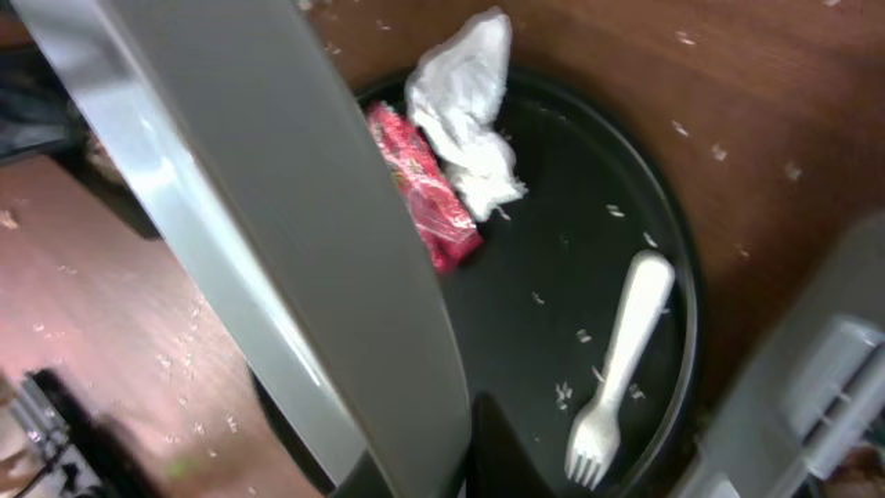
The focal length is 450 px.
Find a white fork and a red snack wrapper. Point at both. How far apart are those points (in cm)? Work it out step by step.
White fork: at (595, 440), depth ≈ 28.8 cm
Red snack wrapper: at (440, 216), depth ≈ 34.0 cm
Offset in the image plane ≈ 17.9 cm
Depth offset = 34.0 - 28.8 = 5.2 cm
Total distance = sqrt(offset in the image plane^2 + depth offset^2) = sqrt(17.9^2 + 5.2^2) = 18.6 cm
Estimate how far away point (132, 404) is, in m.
0.479
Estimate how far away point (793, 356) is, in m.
0.233
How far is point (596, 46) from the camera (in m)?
0.313
